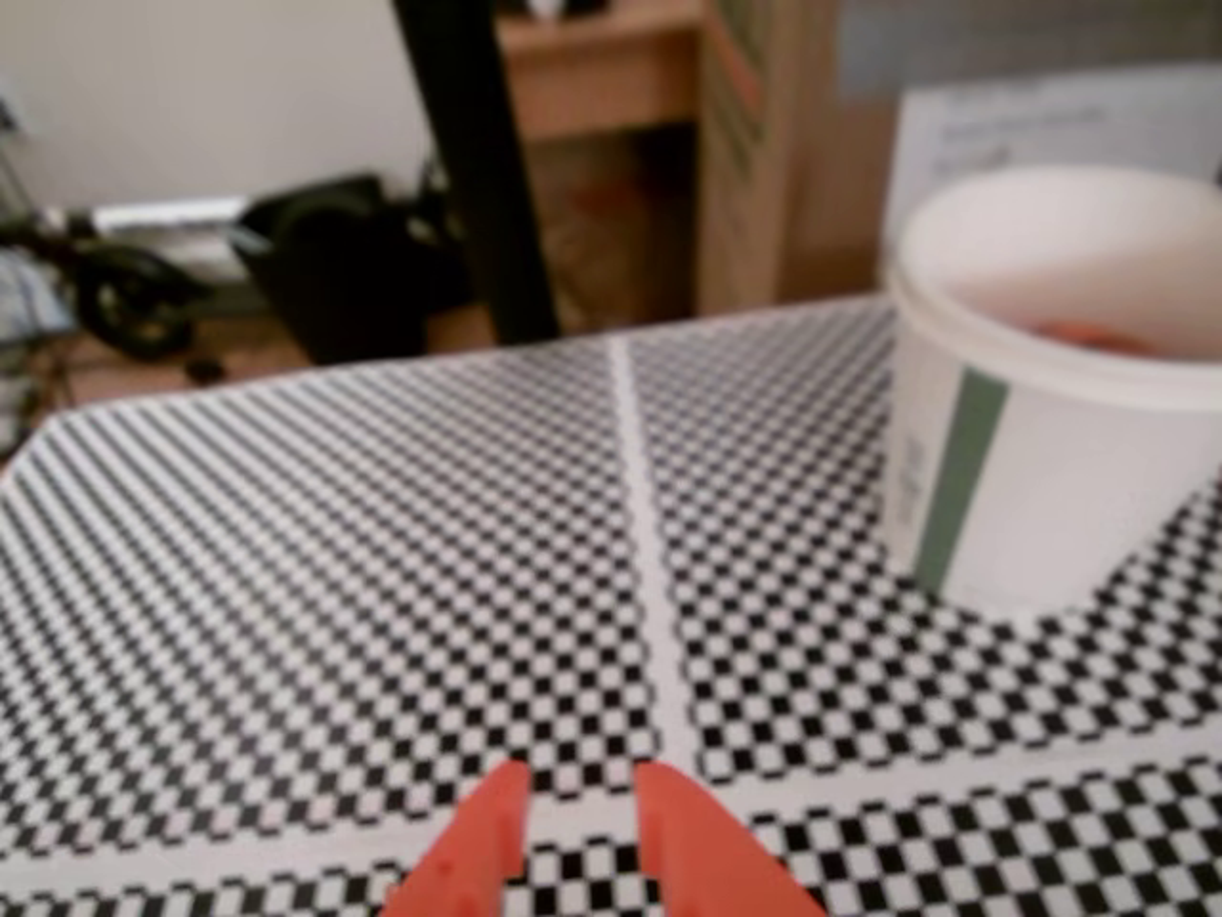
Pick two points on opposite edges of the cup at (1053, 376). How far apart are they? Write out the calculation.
Real size ≈ 12.2 cm
Endpoints: (1053, 165), (1053, 608)
Apparent size = 608 − 165 = 443 px
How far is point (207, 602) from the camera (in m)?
0.21
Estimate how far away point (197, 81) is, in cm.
148.7
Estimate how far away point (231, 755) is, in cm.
18.0
